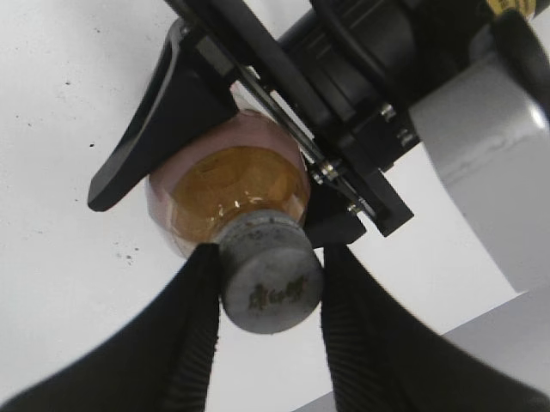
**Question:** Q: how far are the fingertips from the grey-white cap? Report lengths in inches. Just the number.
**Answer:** 0.5

